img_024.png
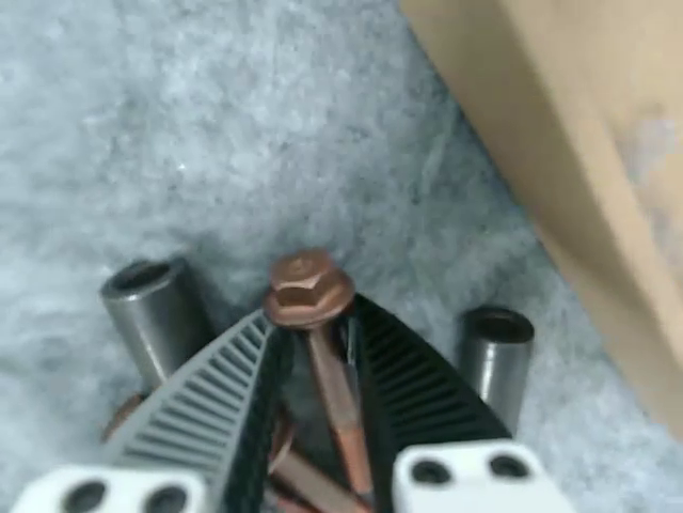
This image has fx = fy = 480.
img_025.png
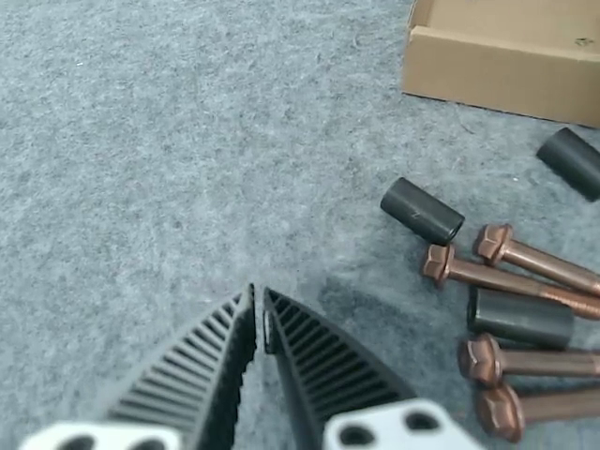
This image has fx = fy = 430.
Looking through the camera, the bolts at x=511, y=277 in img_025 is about 16.3 cm away.
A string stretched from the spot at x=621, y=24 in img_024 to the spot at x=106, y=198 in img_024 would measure 12.4 cm.
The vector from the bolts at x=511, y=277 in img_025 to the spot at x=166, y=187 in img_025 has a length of 15.3 cm.
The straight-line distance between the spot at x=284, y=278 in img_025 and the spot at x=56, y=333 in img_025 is 10.0 cm.
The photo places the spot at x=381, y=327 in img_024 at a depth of 11.1 cm.
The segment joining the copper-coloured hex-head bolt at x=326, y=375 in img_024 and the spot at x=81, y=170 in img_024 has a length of 7.2 cm.
